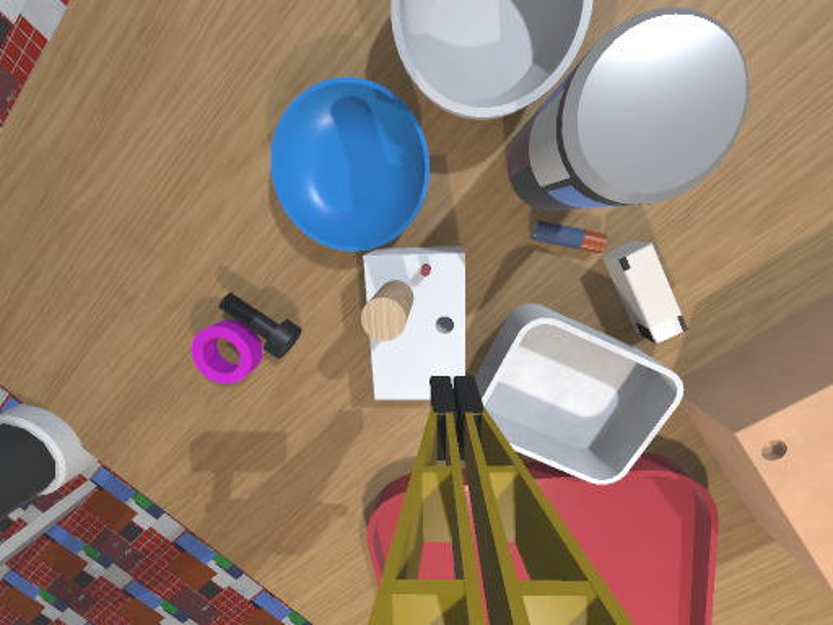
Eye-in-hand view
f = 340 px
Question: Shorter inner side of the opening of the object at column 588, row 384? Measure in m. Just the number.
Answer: 0.095

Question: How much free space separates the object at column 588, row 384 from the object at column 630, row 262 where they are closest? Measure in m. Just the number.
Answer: 0.011

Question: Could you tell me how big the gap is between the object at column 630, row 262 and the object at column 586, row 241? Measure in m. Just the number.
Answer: 0.006

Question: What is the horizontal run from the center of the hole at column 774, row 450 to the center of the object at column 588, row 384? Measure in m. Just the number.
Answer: 0.116

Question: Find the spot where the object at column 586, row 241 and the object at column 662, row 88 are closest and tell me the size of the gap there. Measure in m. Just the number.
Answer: 0.007

